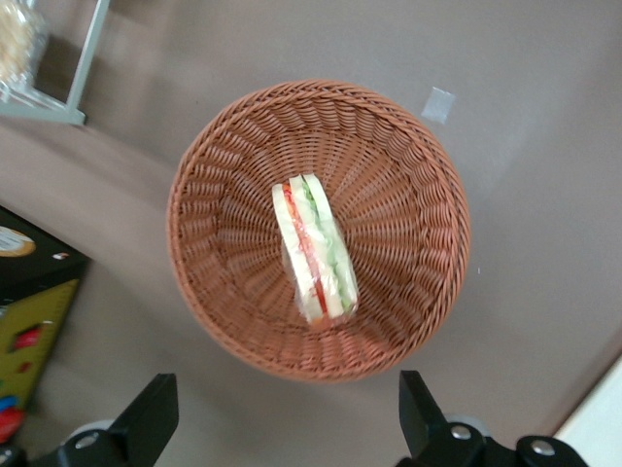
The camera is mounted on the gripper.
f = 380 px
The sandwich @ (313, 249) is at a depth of 324 millimetres.
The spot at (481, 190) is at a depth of 387 millimetres.
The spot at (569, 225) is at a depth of 384 millimetres.
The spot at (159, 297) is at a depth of 453 millimetres.
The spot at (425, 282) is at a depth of 378 millimetres.
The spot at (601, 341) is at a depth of 400 millimetres.
